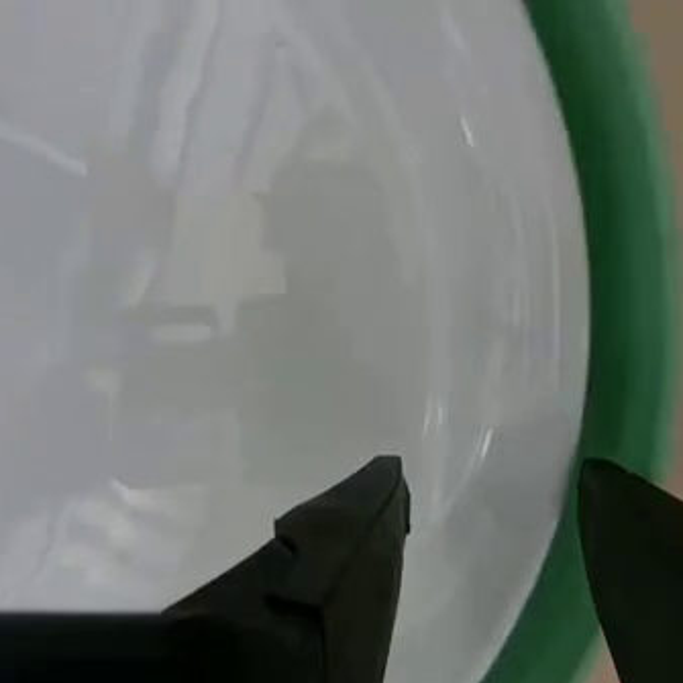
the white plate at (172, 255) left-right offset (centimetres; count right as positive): -5.7
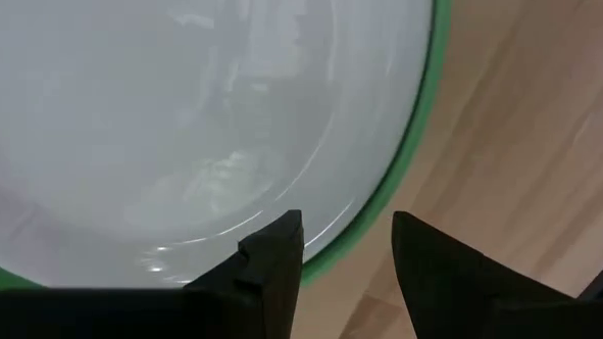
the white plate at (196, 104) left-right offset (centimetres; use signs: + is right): -5.4
